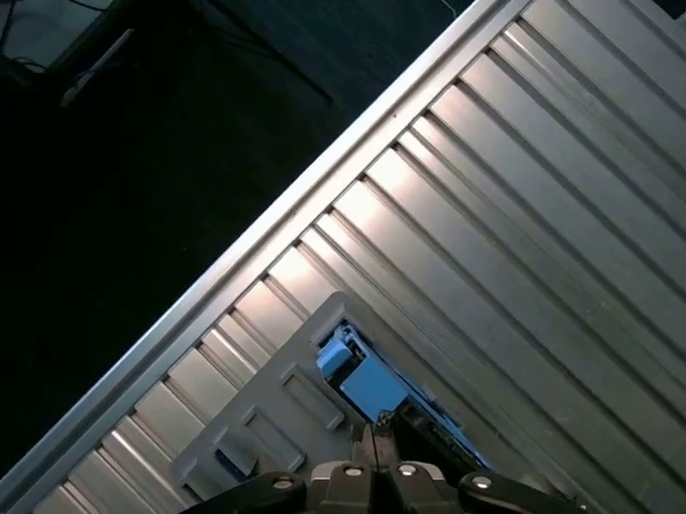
depth excess of the spot at 355,57 over the disk @ 363,384 = 96 cm
nearer the camera, the spot at 177,492 or the spot at 272,55 = the spot at 177,492
camera distance difference the spot at 104,282 vs the spot at 655,132 = 78 cm
the spot at 404,373 depth estimate = 35 cm
viewer distance to the spot at 576,70 = 37 cm
